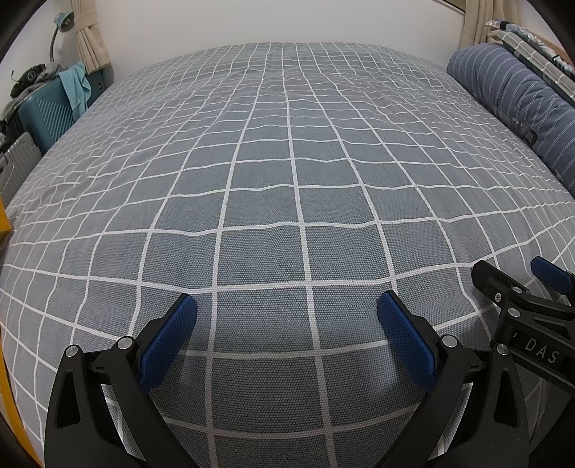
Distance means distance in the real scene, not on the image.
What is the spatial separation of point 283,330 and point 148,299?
7.4 cm

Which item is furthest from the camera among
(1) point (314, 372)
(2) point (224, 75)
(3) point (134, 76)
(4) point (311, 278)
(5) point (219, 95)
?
(3) point (134, 76)

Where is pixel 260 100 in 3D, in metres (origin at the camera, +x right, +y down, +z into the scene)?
(-0.040, -0.205, 0.305)

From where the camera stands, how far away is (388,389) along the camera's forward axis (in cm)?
7.6

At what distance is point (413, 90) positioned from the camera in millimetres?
440

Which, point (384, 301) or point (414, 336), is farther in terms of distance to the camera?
point (384, 301)

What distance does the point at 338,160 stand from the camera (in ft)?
0.592

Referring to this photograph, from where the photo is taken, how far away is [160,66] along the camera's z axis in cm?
59.8

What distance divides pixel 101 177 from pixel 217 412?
10.82 inches

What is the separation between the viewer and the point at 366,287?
0.108 m

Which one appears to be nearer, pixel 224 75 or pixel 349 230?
pixel 349 230

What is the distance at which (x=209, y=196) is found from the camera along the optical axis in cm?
15.1

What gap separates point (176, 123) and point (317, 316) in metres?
0.316

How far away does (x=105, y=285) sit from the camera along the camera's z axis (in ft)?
0.343

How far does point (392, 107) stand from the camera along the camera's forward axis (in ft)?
0.997

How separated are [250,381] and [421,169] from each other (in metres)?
0.211

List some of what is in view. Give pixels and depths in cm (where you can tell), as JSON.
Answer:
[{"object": "blue striped pillow", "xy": [516, 102]}, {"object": "grey-blue checked bedspread", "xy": [287, 160], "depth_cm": 17.8}, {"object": "teal suitcase", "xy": [47, 113]}, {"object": "desk lamp", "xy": [62, 25]}, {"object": "grey suitcase", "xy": [11, 164]}]

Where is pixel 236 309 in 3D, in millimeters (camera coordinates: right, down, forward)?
(-24, 36, 102)
